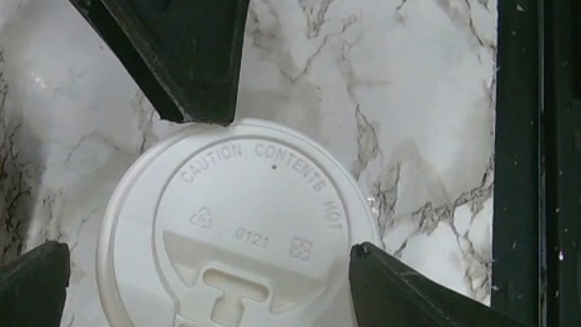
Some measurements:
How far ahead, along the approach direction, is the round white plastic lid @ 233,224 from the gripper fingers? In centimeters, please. 0.8
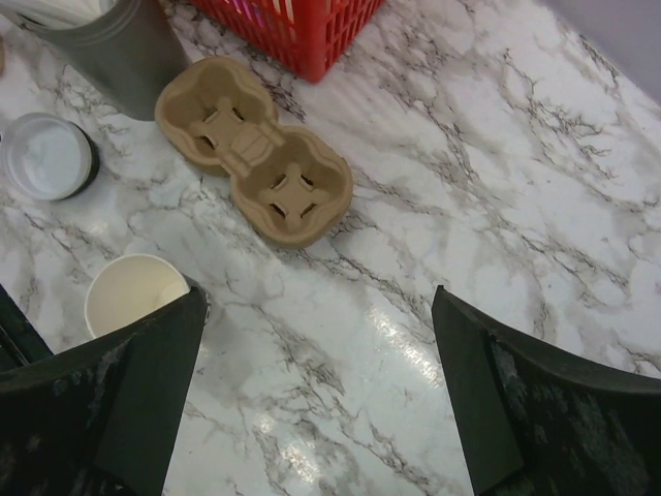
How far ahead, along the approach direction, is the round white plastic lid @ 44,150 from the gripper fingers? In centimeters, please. 28.9
